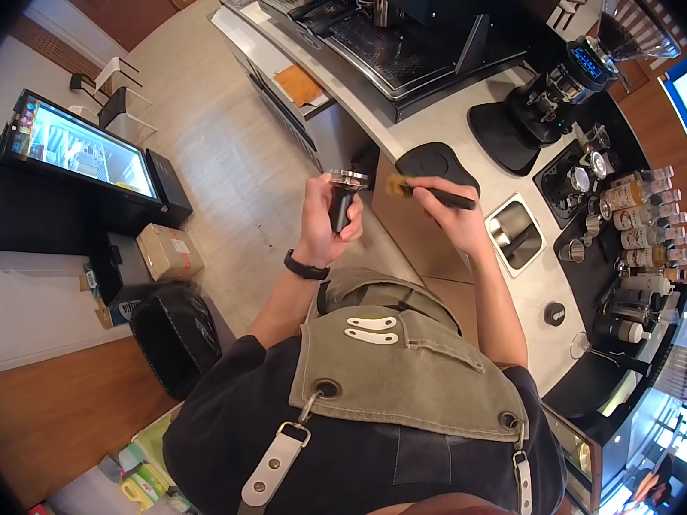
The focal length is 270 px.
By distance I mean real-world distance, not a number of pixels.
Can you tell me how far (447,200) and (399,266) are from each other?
1151mm

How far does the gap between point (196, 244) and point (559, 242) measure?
1.86 meters

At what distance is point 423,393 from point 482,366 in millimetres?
120

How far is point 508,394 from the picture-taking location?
229 millimetres

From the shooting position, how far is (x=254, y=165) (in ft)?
5.06

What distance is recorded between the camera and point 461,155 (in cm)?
58.3

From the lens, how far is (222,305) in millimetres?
1511

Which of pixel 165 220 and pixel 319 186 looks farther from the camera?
pixel 165 220

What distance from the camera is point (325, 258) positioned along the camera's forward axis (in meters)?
0.38

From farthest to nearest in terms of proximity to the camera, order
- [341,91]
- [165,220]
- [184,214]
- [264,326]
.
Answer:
[184,214] → [165,220] → [341,91] → [264,326]

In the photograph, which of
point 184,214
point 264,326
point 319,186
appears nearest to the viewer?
point 319,186

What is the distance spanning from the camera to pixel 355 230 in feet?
1.22

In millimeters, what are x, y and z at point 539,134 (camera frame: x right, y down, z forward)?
(550, -348, 529)

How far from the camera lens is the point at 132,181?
1.27 m

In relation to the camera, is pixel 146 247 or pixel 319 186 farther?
pixel 146 247

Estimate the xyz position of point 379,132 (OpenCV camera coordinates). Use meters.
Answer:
(0.090, -0.313, 0.602)

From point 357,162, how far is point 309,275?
0.99 metres

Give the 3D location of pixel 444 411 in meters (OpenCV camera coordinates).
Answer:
(0.091, 0.139, 0.197)

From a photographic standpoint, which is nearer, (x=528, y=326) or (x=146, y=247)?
(x=528, y=326)

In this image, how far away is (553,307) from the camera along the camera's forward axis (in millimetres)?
528

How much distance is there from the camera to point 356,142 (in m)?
1.17

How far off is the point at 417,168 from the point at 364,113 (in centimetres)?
20.0

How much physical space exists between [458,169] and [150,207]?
1.57m
